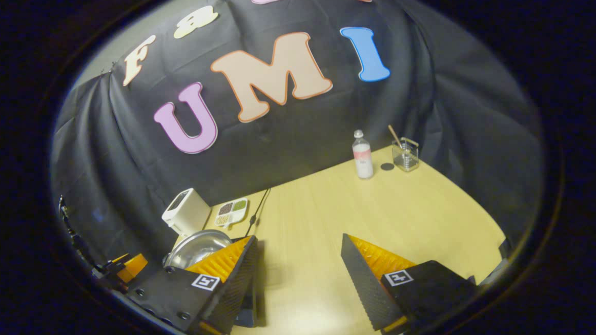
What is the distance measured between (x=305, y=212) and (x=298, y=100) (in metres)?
0.435

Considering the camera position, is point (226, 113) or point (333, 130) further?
point (333, 130)

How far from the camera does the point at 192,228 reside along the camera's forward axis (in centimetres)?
54.2

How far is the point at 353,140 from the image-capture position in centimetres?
64.3

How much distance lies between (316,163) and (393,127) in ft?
1.311

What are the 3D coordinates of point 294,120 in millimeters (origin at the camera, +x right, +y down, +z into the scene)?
(-11, -195, 573)

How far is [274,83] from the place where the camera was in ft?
1.610

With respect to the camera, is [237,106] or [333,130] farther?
[333,130]

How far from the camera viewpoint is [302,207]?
1.805 feet

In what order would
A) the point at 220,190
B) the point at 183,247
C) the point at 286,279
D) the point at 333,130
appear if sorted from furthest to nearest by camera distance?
the point at 220,190 → the point at 333,130 → the point at 183,247 → the point at 286,279

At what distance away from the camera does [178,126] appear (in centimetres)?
51.2

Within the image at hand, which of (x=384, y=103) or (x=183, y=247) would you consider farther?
(x=384, y=103)

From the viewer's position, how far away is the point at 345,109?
0.569 metres

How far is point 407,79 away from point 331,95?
383 millimetres

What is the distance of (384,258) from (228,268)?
0.105m

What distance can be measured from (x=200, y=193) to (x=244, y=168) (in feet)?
0.941

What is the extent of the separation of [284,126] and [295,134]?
5.9 centimetres

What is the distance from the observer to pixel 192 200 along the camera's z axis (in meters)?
0.610

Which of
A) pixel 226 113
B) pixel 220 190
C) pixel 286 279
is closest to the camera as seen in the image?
pixel 286 279

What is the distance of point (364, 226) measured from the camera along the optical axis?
388 mm

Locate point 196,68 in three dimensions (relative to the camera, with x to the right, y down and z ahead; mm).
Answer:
(-369, -416, 410)

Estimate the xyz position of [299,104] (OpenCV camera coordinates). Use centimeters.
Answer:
(0.4, -25.1, 54.3)

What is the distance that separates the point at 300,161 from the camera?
67.1 centimetres
